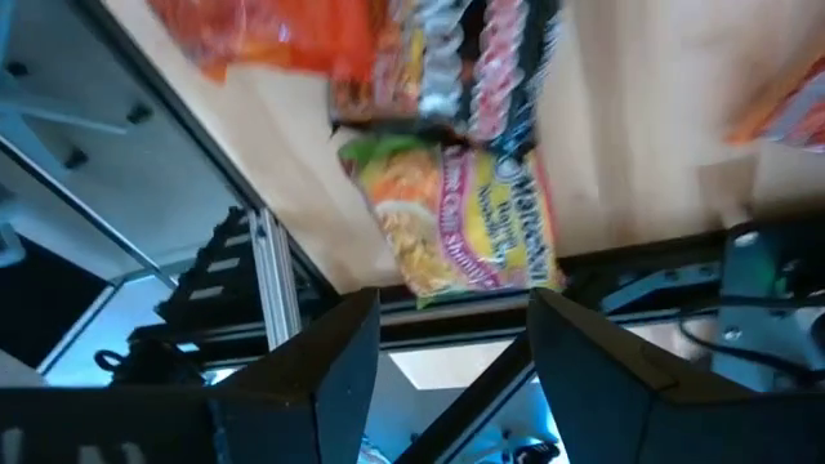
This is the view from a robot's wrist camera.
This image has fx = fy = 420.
The width across the packet seen at x=465, y=224 works out to 10.3 centimetres.
The packet seen at x=465, y=224 lies at roughly 24.3 centimetres from the camera.
